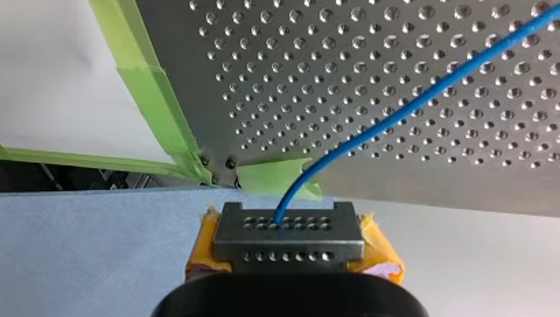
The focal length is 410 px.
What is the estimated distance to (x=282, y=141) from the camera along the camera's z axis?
368 millimetres

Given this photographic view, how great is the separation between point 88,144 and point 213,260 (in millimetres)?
402

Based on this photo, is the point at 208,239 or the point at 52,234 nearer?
the point at 208,239

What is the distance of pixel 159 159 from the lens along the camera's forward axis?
0.45m

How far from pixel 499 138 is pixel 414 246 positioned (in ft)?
1.48

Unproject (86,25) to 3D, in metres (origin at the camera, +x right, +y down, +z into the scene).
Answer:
(-0.150, -0.103, 0.323)

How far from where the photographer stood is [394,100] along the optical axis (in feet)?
1.00

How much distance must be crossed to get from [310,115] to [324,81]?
0.04 m

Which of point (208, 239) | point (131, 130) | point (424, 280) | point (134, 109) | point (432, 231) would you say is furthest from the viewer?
point (424, 280)

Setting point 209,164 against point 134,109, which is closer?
point 134,109

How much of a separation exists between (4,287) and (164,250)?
11.46 inches

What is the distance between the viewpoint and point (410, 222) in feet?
2.31

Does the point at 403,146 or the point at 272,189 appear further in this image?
the point at 272,189

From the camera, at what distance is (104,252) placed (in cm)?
53.6

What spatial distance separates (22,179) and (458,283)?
2.777 ft

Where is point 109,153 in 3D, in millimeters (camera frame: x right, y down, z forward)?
(-191, -5, 464)

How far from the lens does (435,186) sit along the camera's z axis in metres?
0.36

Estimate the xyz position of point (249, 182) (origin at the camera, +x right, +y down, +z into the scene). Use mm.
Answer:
(-31, 24, 413)

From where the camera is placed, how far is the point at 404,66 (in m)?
0.28

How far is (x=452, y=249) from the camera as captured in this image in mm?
671

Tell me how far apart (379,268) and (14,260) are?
61.0cm

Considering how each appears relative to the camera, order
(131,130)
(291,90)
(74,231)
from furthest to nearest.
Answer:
1. (74,231)
2. (131,130)
3. (291,90)

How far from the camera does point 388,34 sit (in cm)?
26.6
